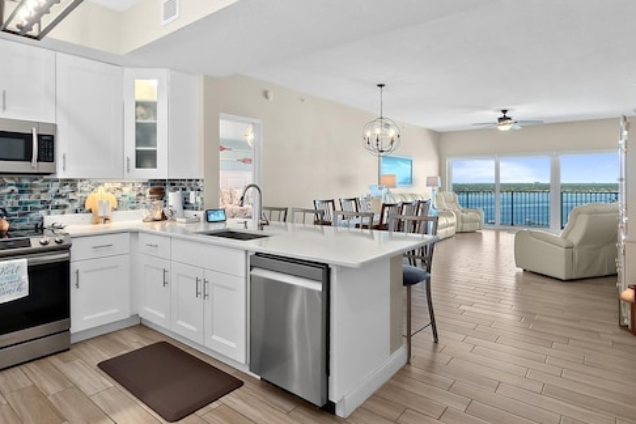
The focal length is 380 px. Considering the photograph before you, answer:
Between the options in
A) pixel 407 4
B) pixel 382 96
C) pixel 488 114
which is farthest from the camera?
pixel 488 114

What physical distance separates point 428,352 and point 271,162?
3.55 meters

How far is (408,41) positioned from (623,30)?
2.09m

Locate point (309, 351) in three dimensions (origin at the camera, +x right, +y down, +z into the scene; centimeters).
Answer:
(-4, 77, 218)

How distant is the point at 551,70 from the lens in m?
4.70

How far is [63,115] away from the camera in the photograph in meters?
3.43

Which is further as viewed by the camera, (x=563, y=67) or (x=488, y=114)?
(x=488, y=114)

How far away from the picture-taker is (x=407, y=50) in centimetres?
415

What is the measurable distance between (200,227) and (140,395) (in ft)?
4.71

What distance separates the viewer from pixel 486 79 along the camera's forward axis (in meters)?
5.17

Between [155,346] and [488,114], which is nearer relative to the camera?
[155,346]

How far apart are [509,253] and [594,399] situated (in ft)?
16.2

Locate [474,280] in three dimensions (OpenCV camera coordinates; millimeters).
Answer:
(2046, 885, 4876)

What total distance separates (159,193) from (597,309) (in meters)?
4.75

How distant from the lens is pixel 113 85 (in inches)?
148

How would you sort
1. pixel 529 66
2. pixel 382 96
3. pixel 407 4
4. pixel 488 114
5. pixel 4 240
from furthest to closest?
pixel 488 114 > pixel 382 96 > pixel 529 66 > pixel 4 240 > pixel 407 4

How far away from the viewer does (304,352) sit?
7.24 ft

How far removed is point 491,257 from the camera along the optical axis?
6430mm

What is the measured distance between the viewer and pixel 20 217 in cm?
344

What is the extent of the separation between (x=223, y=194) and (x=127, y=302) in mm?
2488

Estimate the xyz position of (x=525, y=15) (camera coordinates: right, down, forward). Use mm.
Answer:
(1857, -1759, 3154)

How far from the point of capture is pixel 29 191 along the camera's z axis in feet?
11.4

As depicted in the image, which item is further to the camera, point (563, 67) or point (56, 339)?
point (563, 67)
